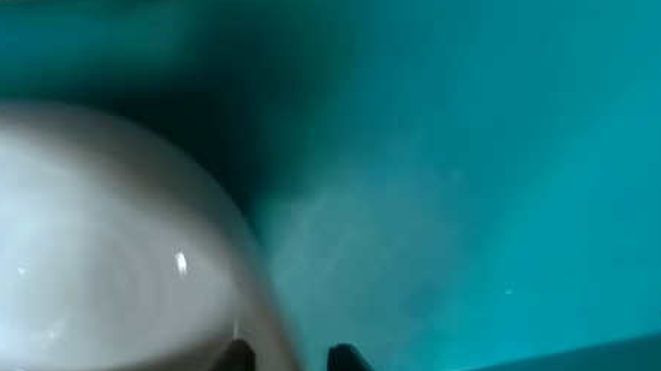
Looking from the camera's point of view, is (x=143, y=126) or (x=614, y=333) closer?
(x=143, y=126)

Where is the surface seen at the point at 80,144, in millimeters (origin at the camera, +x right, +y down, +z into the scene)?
(-59, -10, 109)

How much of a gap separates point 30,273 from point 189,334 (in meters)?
0.045

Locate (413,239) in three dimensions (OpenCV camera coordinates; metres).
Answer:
(0.023, 0.015, 0.135)

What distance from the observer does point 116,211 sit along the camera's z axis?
115 mm

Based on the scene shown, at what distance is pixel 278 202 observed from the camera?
12.6 cm

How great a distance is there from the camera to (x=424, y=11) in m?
0.112

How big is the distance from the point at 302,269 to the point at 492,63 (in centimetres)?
7.2

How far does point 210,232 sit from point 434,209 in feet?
0.197

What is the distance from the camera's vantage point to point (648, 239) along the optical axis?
144mm

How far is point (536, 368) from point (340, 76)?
0.370ft

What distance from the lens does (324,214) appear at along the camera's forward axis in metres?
0.129

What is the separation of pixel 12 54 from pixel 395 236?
10.5 centimetres

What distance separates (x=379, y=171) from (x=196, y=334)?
68 mm

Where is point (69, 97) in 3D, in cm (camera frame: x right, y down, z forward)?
(-6.2, -2.1, 11.0)

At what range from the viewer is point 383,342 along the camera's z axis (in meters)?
0.149

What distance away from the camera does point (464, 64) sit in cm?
11.8

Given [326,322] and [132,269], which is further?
[326,322]

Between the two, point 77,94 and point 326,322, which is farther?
point 326,322

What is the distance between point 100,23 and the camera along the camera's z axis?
10.5 cm

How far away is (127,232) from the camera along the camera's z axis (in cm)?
11.7
